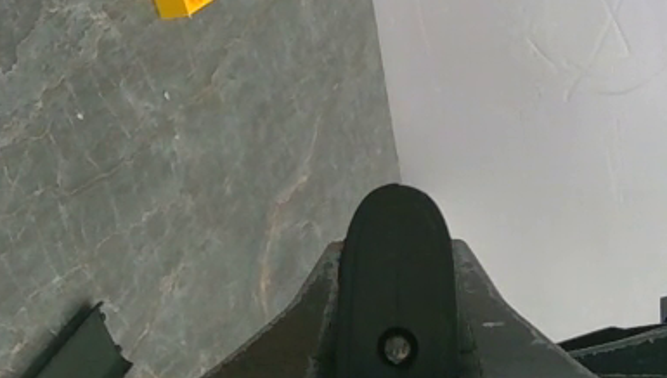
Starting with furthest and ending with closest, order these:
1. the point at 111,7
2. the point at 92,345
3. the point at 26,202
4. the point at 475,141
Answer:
1. the point at 475,141
2. the point at 111,7
3. the point at 92,345
4. the point at 26,202

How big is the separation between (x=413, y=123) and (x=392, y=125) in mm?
42

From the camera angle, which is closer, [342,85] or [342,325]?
[342,325]

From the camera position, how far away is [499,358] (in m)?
0.085

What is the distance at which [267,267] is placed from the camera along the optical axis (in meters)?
0.529

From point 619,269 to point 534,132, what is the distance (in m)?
0.183

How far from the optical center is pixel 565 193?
80.4 centimetres

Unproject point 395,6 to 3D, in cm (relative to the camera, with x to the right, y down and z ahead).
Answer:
(6.8, -19.7, 79.5)

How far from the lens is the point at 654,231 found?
78.5 centimetres

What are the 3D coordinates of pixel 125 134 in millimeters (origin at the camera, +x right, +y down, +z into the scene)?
(-105, -28, 395)

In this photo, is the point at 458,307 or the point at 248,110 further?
the point at 248,110

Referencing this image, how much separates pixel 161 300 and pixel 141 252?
31 mm

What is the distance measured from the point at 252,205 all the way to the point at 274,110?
80 millimetres

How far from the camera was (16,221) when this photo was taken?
328 mm

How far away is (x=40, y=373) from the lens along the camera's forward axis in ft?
1.096

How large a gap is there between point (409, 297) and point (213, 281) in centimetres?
38.1

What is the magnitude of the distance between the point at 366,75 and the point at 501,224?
0.798 feet

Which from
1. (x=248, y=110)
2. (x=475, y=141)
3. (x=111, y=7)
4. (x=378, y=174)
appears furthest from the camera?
(x=475, y=141)

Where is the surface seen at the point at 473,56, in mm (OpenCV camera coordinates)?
(151, -142, 787)

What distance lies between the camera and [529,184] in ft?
2.674

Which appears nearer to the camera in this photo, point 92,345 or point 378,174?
point 92,345

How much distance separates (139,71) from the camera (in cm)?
40.7

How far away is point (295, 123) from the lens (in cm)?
58.0
